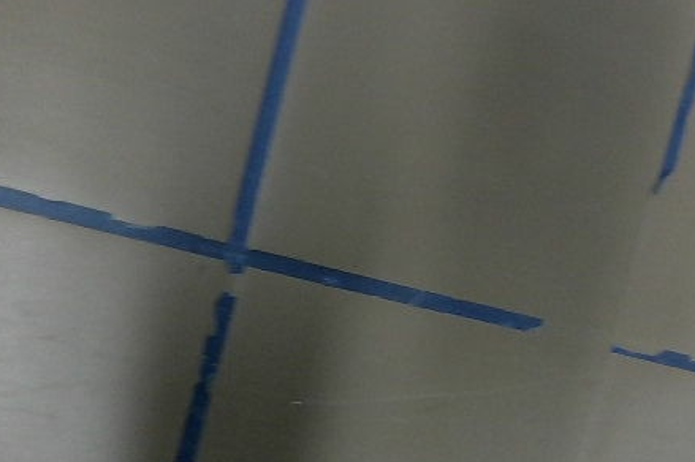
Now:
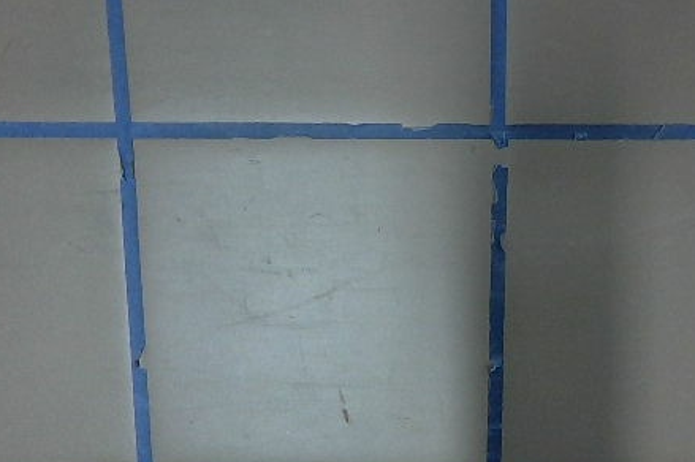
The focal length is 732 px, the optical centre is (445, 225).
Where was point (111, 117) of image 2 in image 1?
out of view
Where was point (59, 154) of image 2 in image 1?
out of view
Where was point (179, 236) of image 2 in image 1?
out of view
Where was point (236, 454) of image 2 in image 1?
out of view
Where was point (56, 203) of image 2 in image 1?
out of view
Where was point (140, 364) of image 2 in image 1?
out of view
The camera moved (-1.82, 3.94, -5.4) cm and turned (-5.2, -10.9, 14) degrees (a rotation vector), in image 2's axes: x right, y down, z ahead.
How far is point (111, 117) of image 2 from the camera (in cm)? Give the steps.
Same point in image 1: out of view, so can't triangulate
Depth ≈ 46.7 cm
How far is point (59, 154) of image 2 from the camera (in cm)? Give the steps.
Same point in image 1: out of view, so can't triangulate
Depth ≈ 47.0 cm
